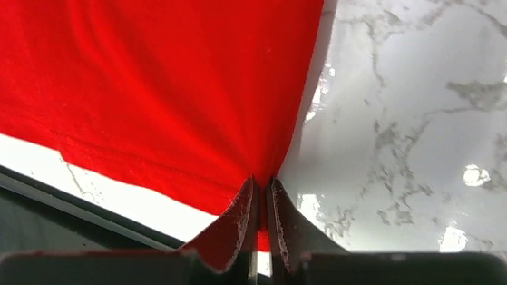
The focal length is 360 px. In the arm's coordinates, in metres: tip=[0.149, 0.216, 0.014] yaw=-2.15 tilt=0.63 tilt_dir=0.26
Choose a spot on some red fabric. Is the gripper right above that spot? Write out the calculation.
Red fabric: pixel (147, 44)
Where the gripper would land: (266, 182)
Error right in the picture ≈ -0.052 m
Error up in the picture ≈ 0.054 m
Picture right, in the arm's axes = (cos(yaw), sin(yaw)) = (cos(-2.15), sin(-2.15)) = (-0.547, -0.837)
Picture up, in the arm's axes = (-sin(yaw), cos(yaw)) = (0.837, -0.547)
Move = error right × picture right + error up × picture up = -0.052 × (-0.547, -0.837) + 0.054 × (0.837, -0.547) = (0.074, 0.014) m
Goal = tip + move = (0.149, 0.216) + (0.074, 0.014) = (0.223, 0.230) m
Length of the move = √(0.074² + 0.014²) = 0.075 m
Lined up (within 0.02 m)? 0.075 ≥ 0.02, so no
